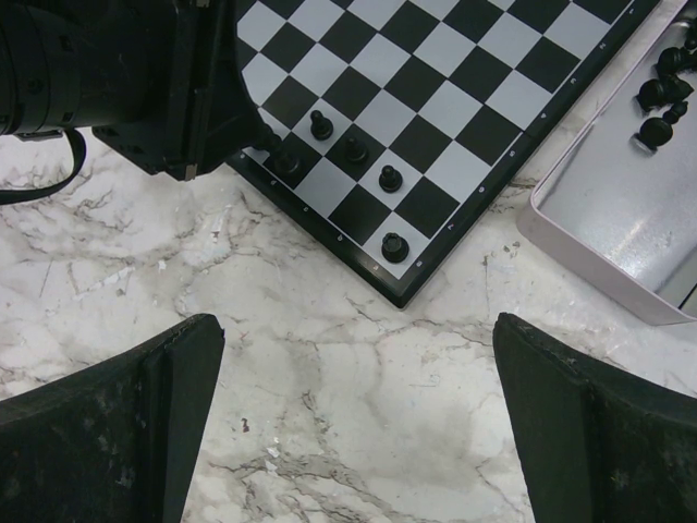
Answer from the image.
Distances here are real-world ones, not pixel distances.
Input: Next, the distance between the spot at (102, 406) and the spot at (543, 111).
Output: ~30.7 cm
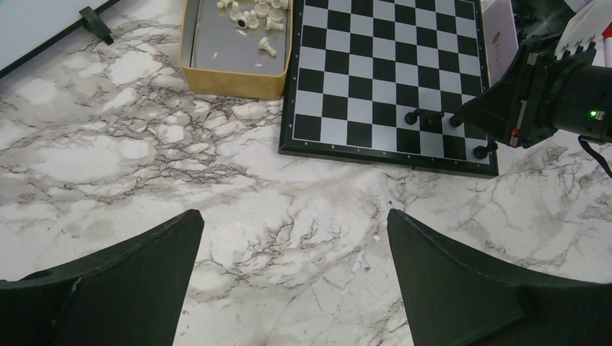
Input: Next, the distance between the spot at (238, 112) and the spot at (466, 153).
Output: ~29.0 cm
